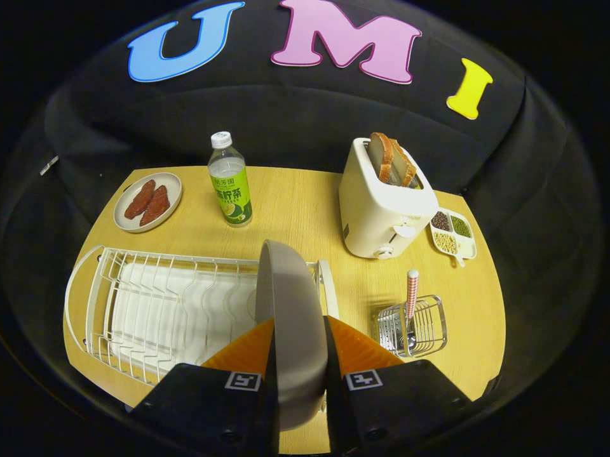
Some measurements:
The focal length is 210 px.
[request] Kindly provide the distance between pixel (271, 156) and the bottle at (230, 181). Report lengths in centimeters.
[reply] Approximately 30.2 cm.
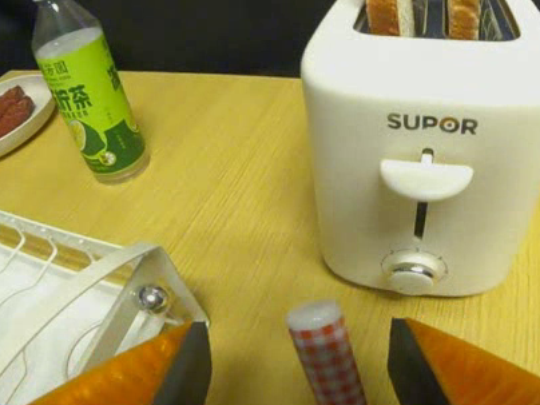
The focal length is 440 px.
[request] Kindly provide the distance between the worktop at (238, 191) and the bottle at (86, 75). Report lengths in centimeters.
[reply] Approximately 16.0 cm.
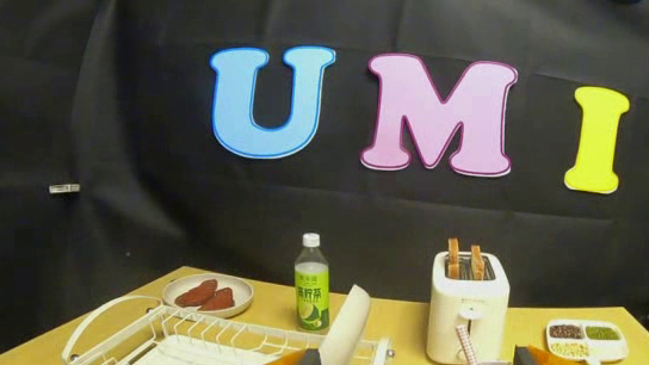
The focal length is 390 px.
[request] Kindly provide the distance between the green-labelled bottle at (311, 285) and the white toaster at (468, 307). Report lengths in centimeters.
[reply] Approximately 26.8 cm.
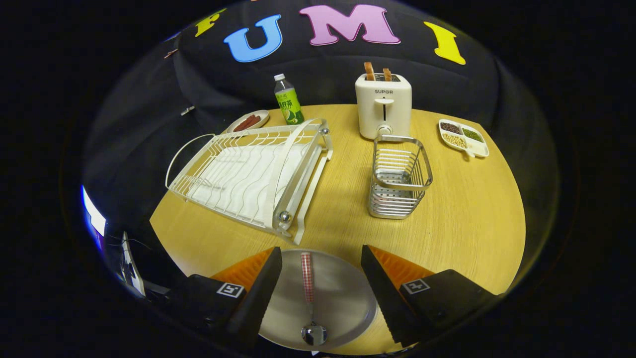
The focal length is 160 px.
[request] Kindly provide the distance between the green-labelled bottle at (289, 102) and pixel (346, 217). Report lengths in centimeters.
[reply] Approximately 38.5 cm.
